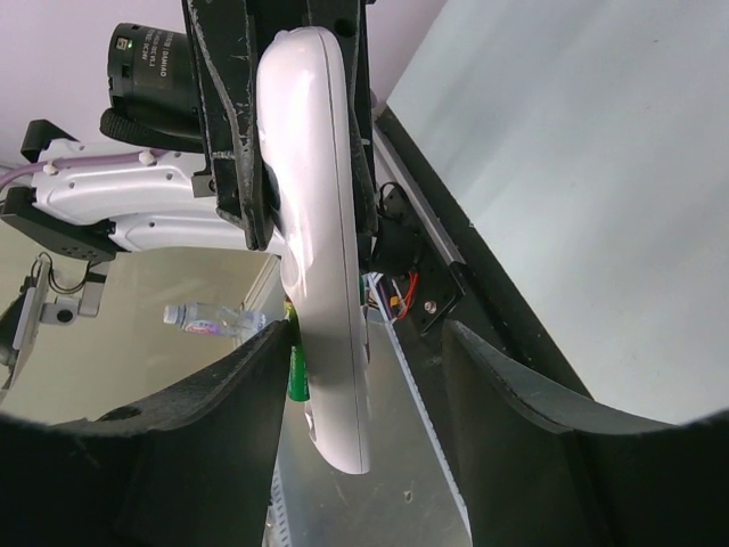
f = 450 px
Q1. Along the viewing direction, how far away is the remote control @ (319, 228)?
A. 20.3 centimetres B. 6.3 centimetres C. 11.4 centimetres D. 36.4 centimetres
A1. C.

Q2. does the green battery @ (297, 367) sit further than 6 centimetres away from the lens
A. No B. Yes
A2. B.

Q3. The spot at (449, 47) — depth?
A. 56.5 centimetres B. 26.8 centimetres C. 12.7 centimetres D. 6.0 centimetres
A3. A.

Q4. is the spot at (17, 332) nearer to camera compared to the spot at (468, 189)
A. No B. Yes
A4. A.

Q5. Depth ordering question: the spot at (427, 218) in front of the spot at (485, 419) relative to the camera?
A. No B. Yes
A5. A.

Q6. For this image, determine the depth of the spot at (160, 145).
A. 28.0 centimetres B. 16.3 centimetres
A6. A.

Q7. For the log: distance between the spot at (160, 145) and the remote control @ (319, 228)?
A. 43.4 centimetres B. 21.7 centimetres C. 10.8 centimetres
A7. B.

